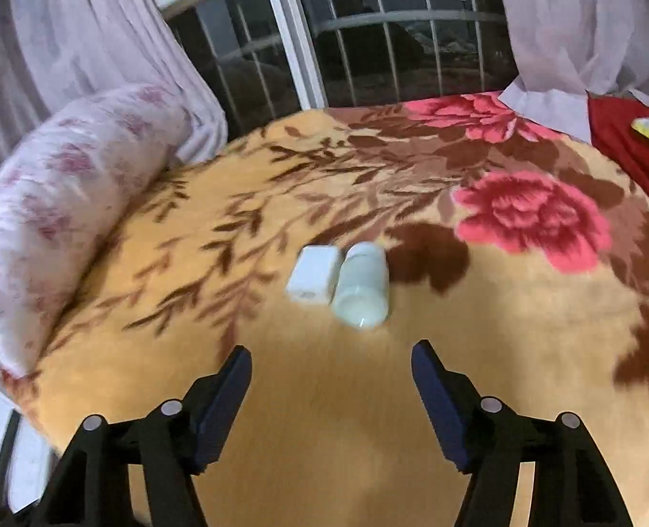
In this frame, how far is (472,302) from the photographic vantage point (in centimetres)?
21.8

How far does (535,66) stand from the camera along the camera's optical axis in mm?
329

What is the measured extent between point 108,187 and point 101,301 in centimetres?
20.7

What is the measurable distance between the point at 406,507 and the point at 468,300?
16.7 cm

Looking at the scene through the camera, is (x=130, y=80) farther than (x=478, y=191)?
Yes

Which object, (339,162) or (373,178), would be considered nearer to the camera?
(373,178)

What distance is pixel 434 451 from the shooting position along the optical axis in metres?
0.128

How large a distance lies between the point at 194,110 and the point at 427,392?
0.735 metres

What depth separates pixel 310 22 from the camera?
20.39 inches

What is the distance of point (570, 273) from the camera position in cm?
20.7

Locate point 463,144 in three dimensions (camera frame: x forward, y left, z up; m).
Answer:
(0.395, -0.213, 0.186)

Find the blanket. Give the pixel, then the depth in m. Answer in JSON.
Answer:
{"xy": [376, 422], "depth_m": 0.151}

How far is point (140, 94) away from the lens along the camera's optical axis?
19.35 inches

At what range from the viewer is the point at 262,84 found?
0.656 m

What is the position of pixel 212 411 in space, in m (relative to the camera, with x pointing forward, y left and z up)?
(0.073, 0.033, -0.042)

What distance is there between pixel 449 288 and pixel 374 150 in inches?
11.21

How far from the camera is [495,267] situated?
0.236 metres
